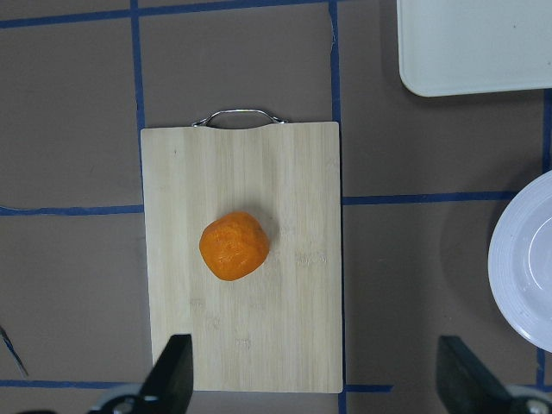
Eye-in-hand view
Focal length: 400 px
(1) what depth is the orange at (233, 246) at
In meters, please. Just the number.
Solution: 0.424
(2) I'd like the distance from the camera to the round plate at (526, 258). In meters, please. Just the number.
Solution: 0.461
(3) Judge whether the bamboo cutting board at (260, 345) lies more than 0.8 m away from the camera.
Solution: no
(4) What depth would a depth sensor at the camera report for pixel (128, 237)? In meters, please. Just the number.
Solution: 0.516
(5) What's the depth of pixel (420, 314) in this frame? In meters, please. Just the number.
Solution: 0.493
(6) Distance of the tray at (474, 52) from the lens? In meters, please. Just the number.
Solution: 0.457
